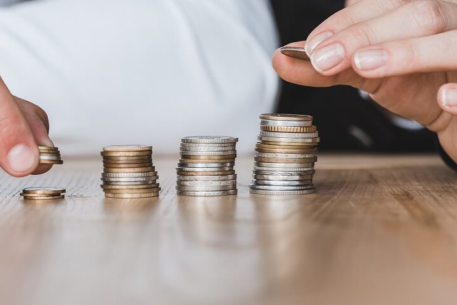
| farther one between the spot at pixel (x=63, y=10) and the gold coin at (x=286, y=159) | The spot at pixel (x=63, y=10) |
| farther one between the silver coin at (x=282, y=192) and the spot at pixel (x=183, y=80) | The spot at pixel (x=183, y=80) |
| farther one between the spot at pixel (x=283, y=186) and the spot at pixel (x=245, y=105) | The spot at pixel (x=245, y=105) |
| the silver coin at (x=282, y=192) distance from the gold coin at (x=286, y=159) | 1.3 centimeters |
| the spot at pixel (x=183, y=80)–the spot at pixel (x=283, y=186) distance | 20.2 centimeters |
| the spot at pixel (x=63, y=10) / the spot at pixel (x=245, y=105) distance | 11.4 centimeters |
